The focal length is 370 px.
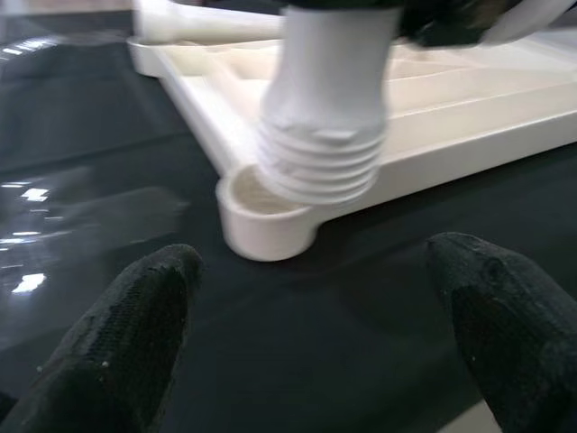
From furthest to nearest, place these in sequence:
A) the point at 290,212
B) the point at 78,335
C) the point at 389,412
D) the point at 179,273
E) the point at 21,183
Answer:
the point at 21,183
the point at 290,212
the point at 389,412
the point at 179,273
the point at 78,335

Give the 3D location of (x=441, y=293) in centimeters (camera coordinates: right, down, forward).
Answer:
(3.7, 1.8, 9.1)

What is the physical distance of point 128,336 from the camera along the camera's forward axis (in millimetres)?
63

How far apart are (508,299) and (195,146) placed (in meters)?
0.269

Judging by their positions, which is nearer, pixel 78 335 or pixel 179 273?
pixel 78 335

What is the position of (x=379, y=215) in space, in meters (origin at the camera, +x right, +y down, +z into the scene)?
(0.056, -0.003, 0.236)

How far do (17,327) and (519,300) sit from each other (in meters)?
0.216

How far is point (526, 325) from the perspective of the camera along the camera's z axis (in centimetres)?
6.4

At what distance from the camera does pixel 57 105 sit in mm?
356

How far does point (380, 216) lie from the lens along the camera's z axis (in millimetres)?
235

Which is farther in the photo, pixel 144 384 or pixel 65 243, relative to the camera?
pixel 65 243

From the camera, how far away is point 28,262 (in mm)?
212

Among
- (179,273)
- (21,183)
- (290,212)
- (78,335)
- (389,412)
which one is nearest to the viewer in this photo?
(78,335)

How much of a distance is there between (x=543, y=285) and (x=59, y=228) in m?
0.255

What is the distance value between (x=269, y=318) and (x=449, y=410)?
3.52 inches

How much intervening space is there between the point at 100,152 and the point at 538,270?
31.0 centimetres

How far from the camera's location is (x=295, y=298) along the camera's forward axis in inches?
7.59

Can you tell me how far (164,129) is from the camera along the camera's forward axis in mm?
319

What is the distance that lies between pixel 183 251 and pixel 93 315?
3.1cm

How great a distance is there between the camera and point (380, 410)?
15.5 centimetres

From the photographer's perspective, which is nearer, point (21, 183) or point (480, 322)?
point (480, 322)

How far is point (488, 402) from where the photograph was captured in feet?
0.244

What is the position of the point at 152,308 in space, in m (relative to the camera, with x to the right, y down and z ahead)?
(-0.027, 0.017, 0.071)
